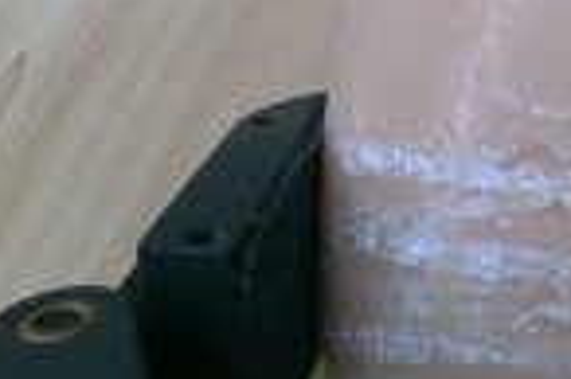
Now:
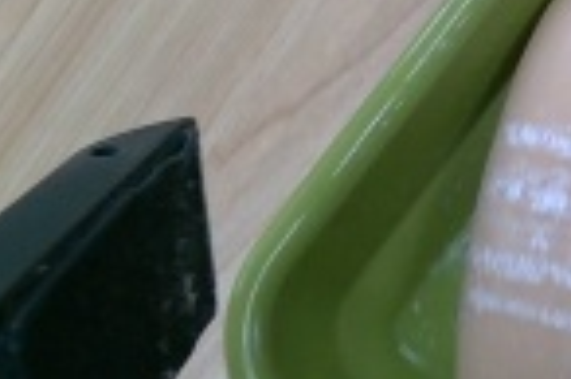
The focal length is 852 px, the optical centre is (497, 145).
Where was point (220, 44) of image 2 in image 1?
[151, 162]
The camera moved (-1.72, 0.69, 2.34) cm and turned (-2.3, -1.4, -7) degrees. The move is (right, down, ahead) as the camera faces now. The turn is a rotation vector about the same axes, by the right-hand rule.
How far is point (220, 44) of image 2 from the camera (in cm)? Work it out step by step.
Match in image 1: (151, 162)
Lens distortion: small
With the camera's turn undone = (151, 162) rotated by (2.3, 1.4, 7) degrees = (177, 87)
Parallax in x = 177 - 220 = -43 px
Pixels from centre = 177 - 497 = -320 px
Depth = (focal length * move right - pixels from centre * move ahead) / parallax = (852 * (-1.72) - (-320) * 2.34) / (-43) = (-1465.44 - (-748.8)) / (-43) = -716.64 / (-43) = 16.7 cm
